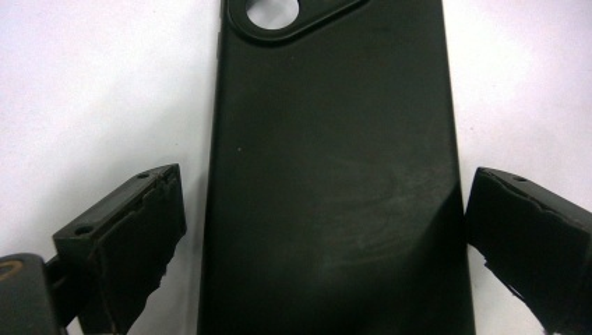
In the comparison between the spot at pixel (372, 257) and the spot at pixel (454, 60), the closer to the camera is the spot at pixel (372, 257).
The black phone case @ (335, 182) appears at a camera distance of 9.0 centimetres.
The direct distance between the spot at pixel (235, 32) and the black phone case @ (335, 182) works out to 5.8 centimetres.
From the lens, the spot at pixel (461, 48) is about 11.0 centimetres away.
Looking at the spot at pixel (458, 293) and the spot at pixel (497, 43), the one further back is the spot at pixel (497, 43).
